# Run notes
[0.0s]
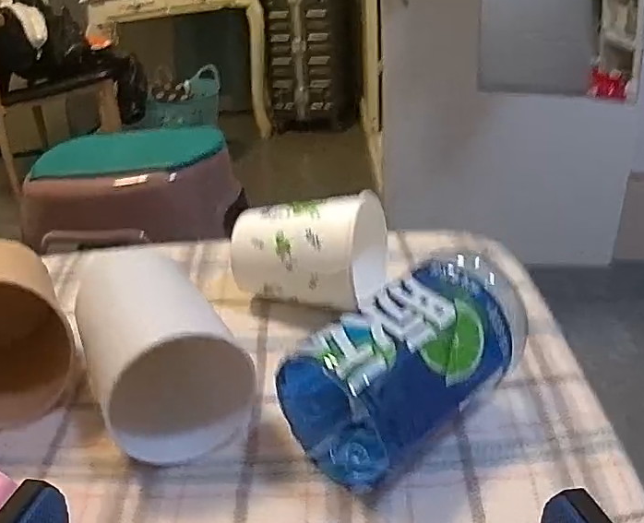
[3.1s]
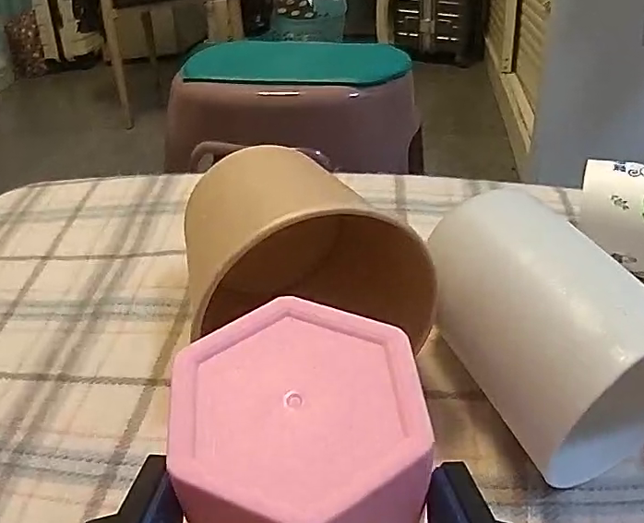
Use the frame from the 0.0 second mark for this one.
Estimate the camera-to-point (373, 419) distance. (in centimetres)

19.7 cm, roughly.

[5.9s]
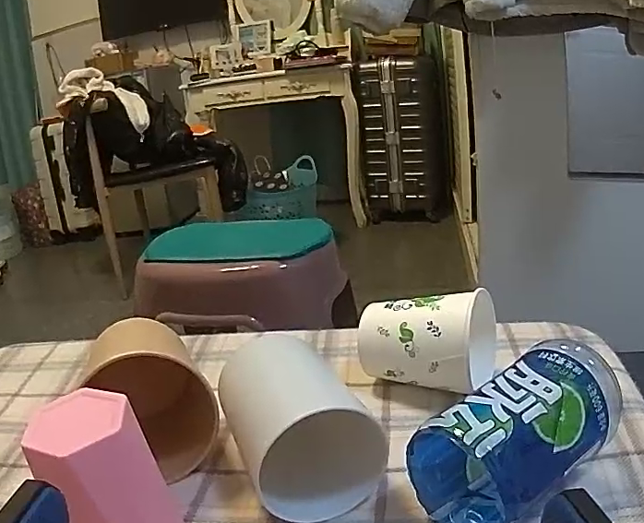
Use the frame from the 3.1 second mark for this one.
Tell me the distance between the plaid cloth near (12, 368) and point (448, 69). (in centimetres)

My estimate is 219.6 cm.

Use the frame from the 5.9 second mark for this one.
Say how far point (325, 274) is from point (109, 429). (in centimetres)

Roughly 64.9 cm.

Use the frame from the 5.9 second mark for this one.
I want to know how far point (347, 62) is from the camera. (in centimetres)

That's 226.3 cm.

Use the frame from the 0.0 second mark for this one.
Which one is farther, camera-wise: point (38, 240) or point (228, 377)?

Point (38, 240) is the farther one.

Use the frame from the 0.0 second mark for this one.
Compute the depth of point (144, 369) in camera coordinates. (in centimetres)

Its depth is about 24.7 cm.

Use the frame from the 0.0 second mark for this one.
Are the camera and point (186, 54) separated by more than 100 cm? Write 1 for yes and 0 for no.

1

